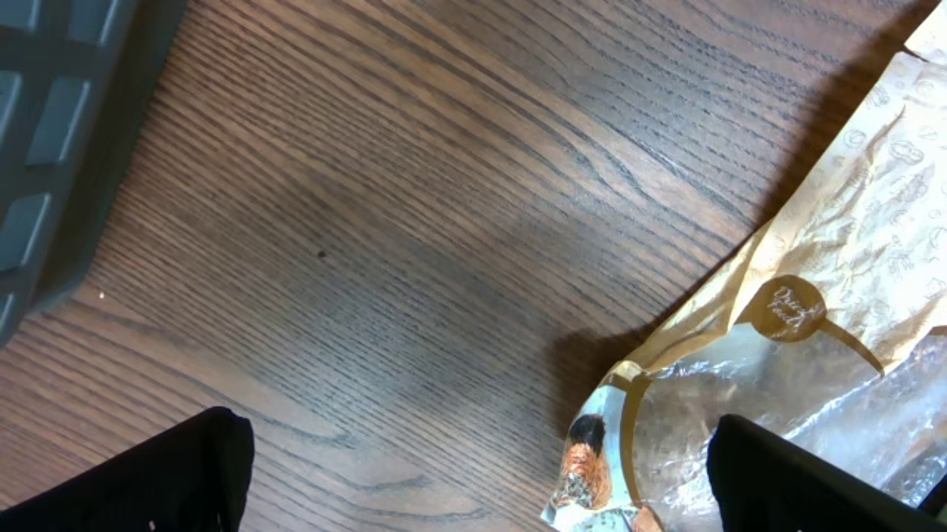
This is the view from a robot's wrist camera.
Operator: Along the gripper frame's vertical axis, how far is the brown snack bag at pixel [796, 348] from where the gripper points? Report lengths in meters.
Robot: 0.023 down
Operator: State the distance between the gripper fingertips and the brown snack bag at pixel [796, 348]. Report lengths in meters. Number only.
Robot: 0.127
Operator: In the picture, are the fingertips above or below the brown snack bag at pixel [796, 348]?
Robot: below
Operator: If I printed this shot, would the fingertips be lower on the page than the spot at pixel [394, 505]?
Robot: no
